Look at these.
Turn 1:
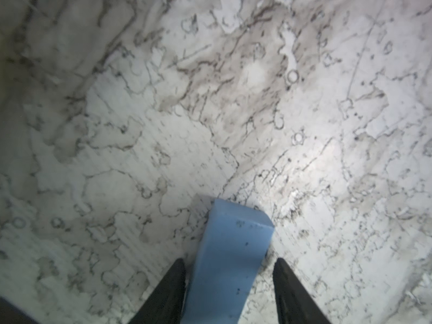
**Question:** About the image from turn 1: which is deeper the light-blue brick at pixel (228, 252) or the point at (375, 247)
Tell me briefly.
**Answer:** The point at (375, 247), it's more distant.

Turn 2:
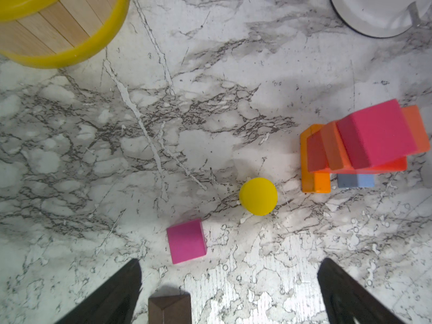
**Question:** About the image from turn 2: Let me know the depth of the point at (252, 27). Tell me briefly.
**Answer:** Around 207 mm.

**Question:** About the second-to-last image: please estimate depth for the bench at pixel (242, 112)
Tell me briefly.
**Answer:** Roughly 84 mm.

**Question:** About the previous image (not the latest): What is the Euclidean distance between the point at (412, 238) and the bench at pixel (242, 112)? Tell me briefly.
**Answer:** Around 129 mm.

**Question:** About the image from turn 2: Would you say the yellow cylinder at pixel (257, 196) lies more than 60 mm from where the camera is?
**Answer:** yes

